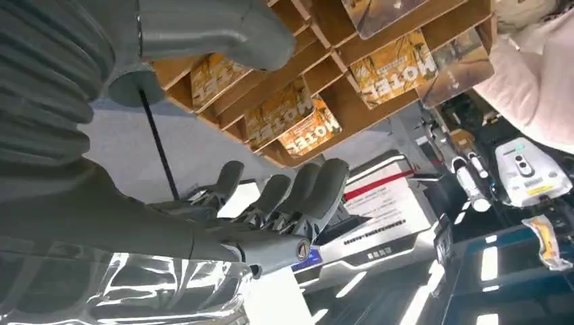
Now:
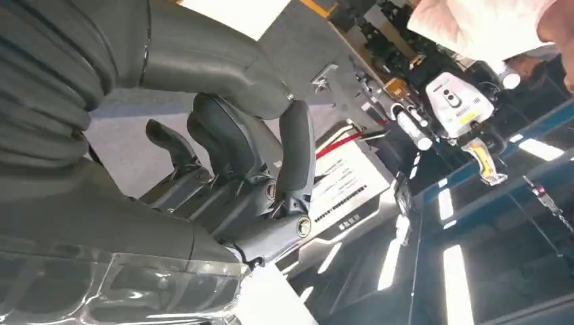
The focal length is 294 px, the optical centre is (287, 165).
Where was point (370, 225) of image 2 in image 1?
[401, 262]
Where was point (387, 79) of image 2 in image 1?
[454, 128]
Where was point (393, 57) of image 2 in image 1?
[466, 110]
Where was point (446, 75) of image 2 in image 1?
[522, 141]
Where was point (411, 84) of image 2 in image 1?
[479, 141]
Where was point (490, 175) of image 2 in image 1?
[551, 258]
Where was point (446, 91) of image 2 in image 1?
[518, 157]
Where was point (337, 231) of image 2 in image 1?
[364, 259]
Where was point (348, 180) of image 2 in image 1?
[387, 210]
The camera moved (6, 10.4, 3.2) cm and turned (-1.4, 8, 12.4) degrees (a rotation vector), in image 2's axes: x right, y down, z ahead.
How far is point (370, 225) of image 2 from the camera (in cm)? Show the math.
In image 1: (401, 262)
Lens distortion: small
Without the rotation = (401, 262) rotated by (1.4, -8, -12.4) degrees = (372, 229)
Parallax in y = 229 − 225 = 4 px, too small to triangulate
Estimated depth ≈ 688.8 cm
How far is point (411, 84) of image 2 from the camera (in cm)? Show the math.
In image 1: (479, 141)
Lens distortion: small
Without the rotation = (479, 141) rotated by (1.4, -8, -12.4) degrees = (416, 102)
Parallax in y = 102 − 84 = 18 px
Pixels from centre = 102 − 165 = -63 px
Depth = (focal length × move down − pixels from centre × move ahead) / parallax = (294 × 10.4 − (-63) × 3.2) / 18 = (3057.6 − (-201.6)) / 18 = 3259.2 / 18 = 181.1 cm
